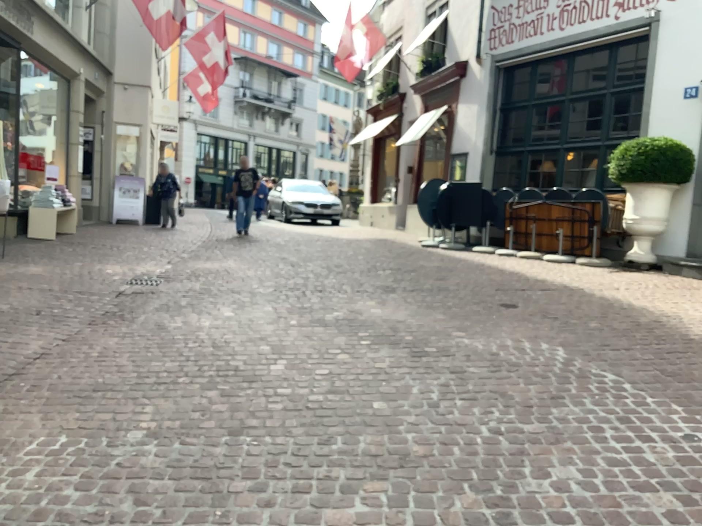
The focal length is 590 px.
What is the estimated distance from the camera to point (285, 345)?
14.0 ft

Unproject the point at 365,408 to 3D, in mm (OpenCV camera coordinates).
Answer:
(104, 780, 3172)

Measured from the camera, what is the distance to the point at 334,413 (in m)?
3.10

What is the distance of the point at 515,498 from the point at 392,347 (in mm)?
1960

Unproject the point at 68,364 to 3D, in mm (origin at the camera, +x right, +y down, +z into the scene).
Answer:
(-1813, 663, 3865)

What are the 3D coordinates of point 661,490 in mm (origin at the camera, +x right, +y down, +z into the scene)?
(1271, 916, 2377)

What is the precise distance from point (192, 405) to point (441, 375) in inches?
59.2

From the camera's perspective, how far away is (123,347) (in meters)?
4.17

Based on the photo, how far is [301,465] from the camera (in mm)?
2559

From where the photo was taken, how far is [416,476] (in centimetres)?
248

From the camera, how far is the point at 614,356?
4.05 metres

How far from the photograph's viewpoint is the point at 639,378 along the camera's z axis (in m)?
3.62

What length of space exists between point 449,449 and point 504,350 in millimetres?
1602

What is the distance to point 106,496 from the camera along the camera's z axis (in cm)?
234

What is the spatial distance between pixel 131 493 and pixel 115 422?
2.41 feet

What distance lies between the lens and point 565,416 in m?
3.05

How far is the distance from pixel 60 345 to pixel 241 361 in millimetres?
1408
